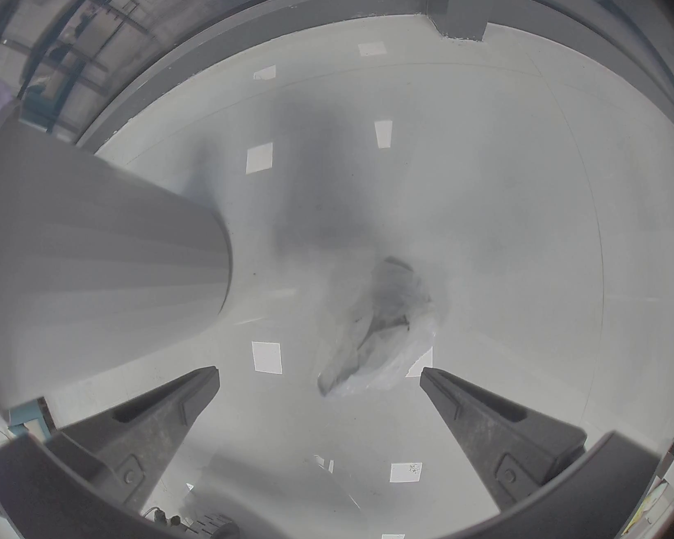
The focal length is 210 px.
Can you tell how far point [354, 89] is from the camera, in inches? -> 8.3 in
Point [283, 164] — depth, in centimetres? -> 22.2 cm
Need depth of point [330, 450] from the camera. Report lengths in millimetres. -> 200 mm
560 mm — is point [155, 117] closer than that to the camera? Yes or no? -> yes
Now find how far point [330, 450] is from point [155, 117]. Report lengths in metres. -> 0.625 m
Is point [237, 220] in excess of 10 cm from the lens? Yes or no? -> yes
